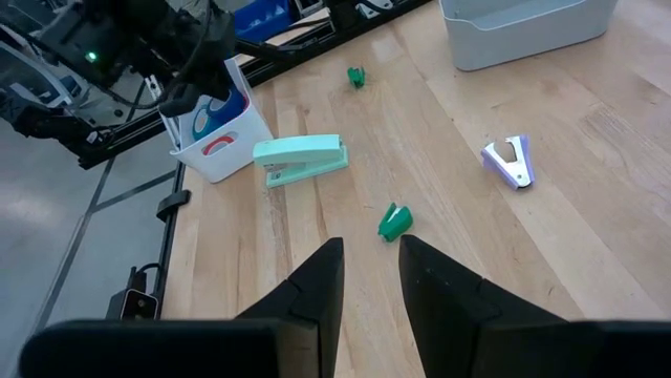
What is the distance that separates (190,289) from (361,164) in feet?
0.874

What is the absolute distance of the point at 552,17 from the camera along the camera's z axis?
1.273ft

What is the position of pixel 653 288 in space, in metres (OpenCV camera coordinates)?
(0.234, 0.072, 0.249)

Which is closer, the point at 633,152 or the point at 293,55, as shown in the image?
the point at 633,152

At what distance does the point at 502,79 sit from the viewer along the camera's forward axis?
431 mm

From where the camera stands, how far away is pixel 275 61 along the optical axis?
0.642 meters

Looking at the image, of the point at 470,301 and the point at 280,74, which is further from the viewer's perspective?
the point at 280,74

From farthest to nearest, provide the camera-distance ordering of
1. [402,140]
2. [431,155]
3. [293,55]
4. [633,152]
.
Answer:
[293,55] → [402,140] → [431,155] → [633,152]

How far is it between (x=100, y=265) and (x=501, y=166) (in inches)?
89.91

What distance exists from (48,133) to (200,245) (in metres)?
0.455

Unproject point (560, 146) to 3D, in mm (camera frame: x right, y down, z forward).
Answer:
(229, -46, 345)

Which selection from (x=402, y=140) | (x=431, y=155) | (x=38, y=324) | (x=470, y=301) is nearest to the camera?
(x=470, y=301)

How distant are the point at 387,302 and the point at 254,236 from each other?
197 mm

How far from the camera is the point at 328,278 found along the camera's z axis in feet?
0.243

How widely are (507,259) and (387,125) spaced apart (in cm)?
23.5

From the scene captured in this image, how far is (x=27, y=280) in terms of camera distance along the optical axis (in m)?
2.150

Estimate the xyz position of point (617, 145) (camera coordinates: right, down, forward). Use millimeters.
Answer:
(269, -44, 323)

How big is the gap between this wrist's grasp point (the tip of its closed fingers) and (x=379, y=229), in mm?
246

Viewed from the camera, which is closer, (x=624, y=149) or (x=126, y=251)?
(x=624, y=149)

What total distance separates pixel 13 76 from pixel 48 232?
1330 millimetres

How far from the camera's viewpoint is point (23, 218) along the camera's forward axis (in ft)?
8.802

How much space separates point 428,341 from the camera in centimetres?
8.1

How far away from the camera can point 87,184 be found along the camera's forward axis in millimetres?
2618

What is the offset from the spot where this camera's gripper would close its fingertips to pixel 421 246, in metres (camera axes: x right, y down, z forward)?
(0.013, -0.003, -0.013)

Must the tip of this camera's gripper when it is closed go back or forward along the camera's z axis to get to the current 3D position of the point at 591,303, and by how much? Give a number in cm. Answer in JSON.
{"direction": "forward", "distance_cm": 14.8}

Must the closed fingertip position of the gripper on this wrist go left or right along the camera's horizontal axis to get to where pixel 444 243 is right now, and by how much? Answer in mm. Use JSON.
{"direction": "right", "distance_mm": 94}

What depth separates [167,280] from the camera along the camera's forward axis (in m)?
0.447
